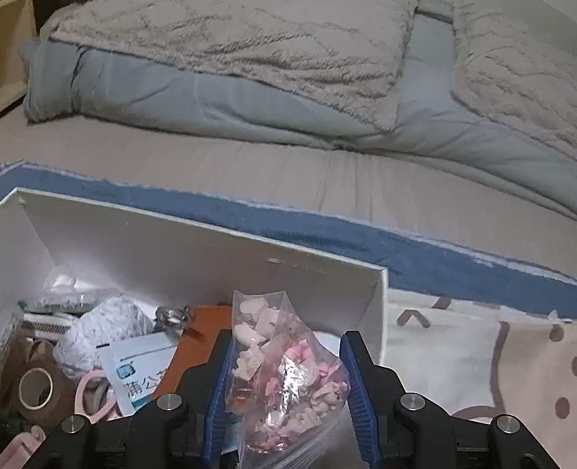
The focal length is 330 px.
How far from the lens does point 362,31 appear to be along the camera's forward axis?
47.9 centimetres

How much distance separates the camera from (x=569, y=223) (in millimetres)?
443

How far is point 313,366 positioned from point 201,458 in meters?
0.046

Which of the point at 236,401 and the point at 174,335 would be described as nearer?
the point at 236,401

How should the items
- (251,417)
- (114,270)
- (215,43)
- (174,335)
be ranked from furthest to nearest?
(215,43) > (114,270) > (174,335) > (251,417)

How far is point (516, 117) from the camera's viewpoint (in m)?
0.454

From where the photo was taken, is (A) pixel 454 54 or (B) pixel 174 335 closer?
(B) pixel 174 335

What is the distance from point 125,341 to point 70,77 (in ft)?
1.781

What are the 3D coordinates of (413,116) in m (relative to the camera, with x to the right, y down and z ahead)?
(0.198, -0.191, 0.477)

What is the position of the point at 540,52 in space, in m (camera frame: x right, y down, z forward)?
(0.510, -0.384, 0.448)

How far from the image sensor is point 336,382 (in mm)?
92

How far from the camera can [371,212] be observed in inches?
16.00

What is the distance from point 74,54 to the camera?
0.448 metres

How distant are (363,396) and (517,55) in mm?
682

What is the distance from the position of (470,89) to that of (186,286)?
0.552 meters

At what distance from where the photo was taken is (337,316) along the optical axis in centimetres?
21.0

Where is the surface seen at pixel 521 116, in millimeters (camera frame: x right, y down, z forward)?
(410, -216, 451)

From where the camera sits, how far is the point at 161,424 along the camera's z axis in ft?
0.211

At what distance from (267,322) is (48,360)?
15.9 centimetres

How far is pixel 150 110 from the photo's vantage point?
0.491 m

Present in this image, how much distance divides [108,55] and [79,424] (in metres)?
0.607

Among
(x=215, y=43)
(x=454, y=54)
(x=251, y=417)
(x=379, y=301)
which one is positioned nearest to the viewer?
(x=251, y=417)

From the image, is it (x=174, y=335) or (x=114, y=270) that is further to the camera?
(x=114, y=270)
